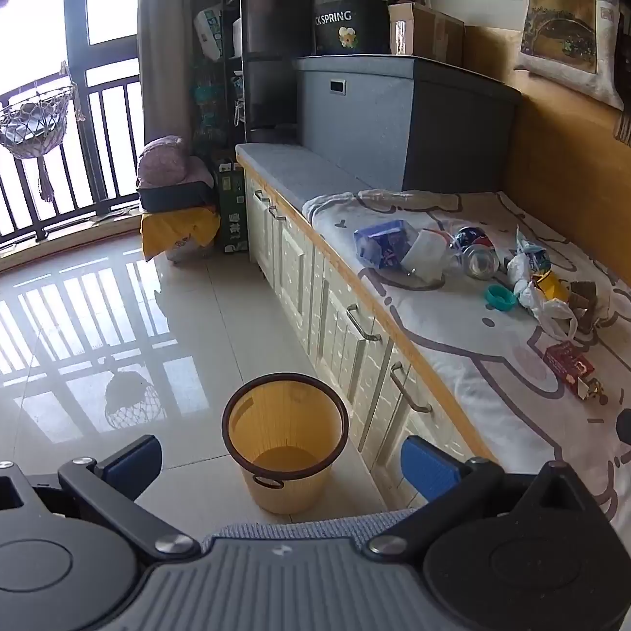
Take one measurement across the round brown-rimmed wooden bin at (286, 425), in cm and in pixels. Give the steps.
Physical size ≈ 23.2 cm
Edges: (239, 465), (346, 409)
Size in pixels = sqrt((346 - 239)^2 + (465 - 409)^2) = 121 px
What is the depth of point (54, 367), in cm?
114.5
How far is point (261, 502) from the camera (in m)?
0.770
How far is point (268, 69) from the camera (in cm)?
103.3
